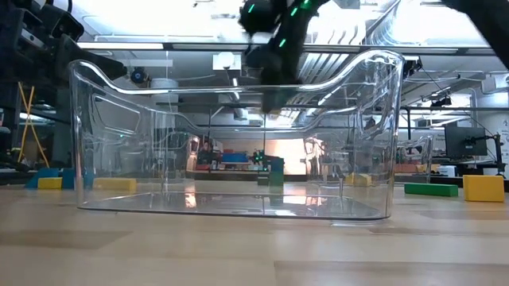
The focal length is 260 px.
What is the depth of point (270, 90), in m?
0.488
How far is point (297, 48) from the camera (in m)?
0.481
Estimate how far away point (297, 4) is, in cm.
47.1
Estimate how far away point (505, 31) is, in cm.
38.7
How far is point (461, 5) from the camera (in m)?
0.430
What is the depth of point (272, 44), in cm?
49.8
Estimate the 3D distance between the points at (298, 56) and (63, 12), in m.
0.376
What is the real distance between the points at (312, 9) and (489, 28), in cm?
27.8
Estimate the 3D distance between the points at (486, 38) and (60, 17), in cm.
65.8
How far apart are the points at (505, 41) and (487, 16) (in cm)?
4.7
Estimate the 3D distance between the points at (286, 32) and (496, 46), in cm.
33.5
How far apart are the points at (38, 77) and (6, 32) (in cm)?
7.9
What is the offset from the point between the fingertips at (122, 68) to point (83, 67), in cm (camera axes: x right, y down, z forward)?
-4.4, 0.4, -2.1
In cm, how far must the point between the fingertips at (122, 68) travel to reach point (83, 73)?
5.1
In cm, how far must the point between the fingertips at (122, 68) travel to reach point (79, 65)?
5.4
